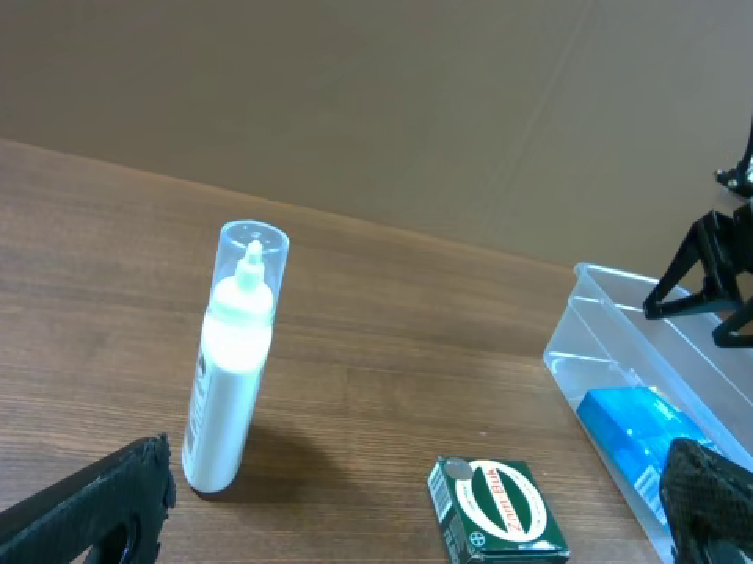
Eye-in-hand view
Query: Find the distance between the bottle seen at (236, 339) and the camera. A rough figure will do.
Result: Looks like 9 inches.
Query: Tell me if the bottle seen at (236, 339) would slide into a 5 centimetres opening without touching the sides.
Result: yes
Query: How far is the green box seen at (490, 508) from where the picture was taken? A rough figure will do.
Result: The camera is 11 inches from the green box seen at (490, 508).
